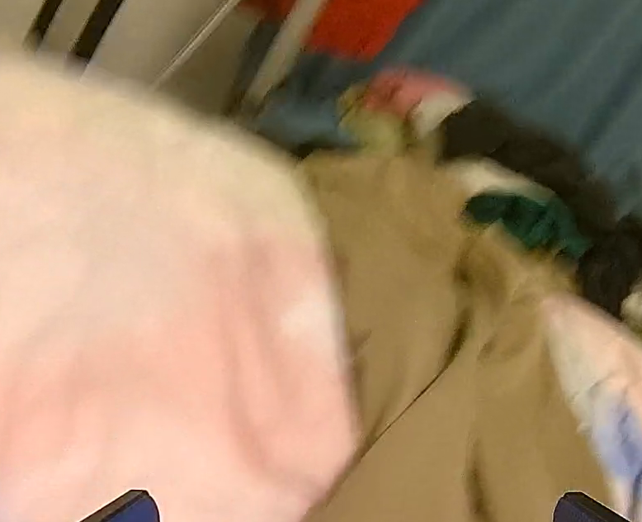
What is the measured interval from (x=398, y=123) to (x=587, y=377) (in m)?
0.86

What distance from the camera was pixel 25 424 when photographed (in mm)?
223

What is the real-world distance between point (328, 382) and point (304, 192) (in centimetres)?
20.9

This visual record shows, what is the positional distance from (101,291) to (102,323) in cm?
2.3

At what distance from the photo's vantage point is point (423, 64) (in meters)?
1.49

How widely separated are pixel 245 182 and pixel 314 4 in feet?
1.86

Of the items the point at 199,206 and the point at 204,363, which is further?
the point at 199,206

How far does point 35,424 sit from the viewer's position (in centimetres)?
22.6

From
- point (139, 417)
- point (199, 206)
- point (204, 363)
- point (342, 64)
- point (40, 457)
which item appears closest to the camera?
point (40, 457)

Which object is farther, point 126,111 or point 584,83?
point 584,83

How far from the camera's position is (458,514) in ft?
0.97

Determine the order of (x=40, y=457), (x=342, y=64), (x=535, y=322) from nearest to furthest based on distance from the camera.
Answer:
(x=40, y=457) < (x=535, y=322) < (x=342, y=64)

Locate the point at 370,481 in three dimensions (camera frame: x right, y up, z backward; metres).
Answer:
(0.024, -0.107, -0.284)

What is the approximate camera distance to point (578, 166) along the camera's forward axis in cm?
125.9

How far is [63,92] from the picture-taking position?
428 mm

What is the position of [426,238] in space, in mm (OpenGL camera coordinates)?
(88, 20, -512)

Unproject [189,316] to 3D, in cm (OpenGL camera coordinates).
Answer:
(-7.2, -2.9, -32.8)

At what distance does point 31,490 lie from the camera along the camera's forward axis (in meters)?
0.20

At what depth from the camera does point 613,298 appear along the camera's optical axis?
1232 mm

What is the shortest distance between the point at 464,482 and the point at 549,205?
97.3cm

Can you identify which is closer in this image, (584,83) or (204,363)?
(204,363)

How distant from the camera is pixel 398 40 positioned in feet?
4.79

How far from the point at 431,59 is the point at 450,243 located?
1097mm
